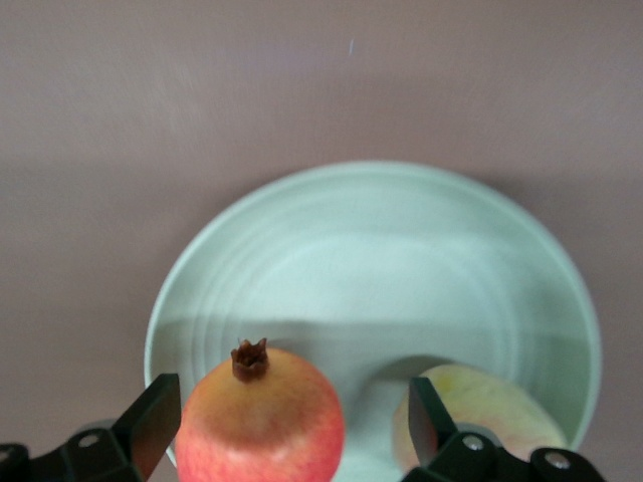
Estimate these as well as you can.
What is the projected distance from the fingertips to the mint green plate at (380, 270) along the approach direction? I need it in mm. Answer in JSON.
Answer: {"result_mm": 50}
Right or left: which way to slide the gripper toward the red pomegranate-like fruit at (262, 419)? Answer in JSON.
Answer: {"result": "left"}
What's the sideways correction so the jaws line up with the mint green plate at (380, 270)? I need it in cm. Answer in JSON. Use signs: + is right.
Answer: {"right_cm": 4.1}
